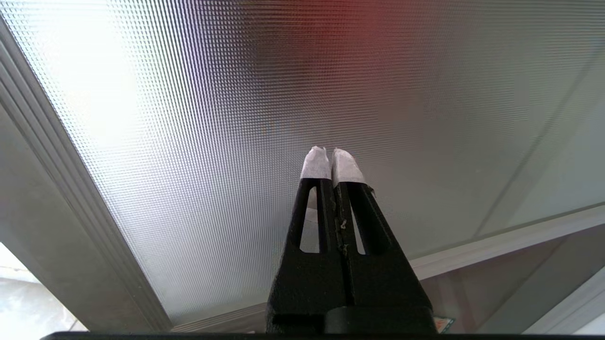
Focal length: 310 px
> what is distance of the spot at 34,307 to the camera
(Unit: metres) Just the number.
1.121
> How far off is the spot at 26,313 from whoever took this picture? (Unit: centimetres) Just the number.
110.6
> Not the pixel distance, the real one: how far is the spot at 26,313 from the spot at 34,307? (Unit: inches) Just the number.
1.0
